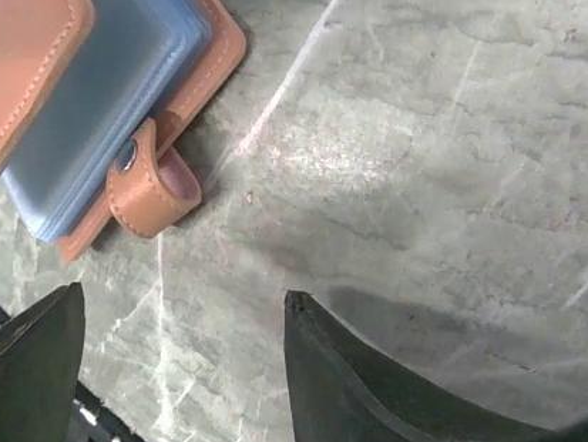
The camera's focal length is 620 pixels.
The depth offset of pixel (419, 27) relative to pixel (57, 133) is -4.9 centimeters.
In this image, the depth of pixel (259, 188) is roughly 16.4 centimeters.
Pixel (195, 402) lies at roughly 19.8 centimeters from the camera.
